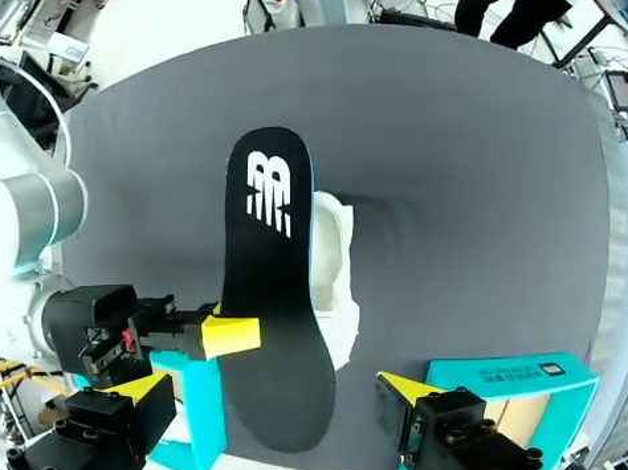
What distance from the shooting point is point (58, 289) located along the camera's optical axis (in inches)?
6.85

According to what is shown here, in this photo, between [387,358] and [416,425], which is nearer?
[416,425]

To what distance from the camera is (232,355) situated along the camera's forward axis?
0.18 metres

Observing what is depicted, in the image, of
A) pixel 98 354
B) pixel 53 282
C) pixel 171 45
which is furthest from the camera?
pixel 171 45

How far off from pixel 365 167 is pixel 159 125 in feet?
1.48

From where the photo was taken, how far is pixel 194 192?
51.3cm

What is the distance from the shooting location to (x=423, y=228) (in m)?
0.45

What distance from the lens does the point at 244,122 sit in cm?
49.6

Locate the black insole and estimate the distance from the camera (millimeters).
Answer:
(277, 293), 181 millimeters

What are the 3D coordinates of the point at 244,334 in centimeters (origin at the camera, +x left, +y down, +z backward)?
(4.6, 6.6, -17.5)

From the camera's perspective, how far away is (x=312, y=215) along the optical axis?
0.599ft

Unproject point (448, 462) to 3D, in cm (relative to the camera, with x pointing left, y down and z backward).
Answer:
(-3.6, 5.4, -4.6)

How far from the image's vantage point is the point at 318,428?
0.18 meters

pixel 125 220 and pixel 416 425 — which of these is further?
pixel 125 220

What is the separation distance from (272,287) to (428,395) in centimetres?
12.5

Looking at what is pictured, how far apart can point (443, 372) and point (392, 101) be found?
477mm

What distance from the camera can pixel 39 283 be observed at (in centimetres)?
15.7

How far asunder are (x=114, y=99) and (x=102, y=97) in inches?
2.83

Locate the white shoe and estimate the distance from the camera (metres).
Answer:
[334,265], 0.390 metres
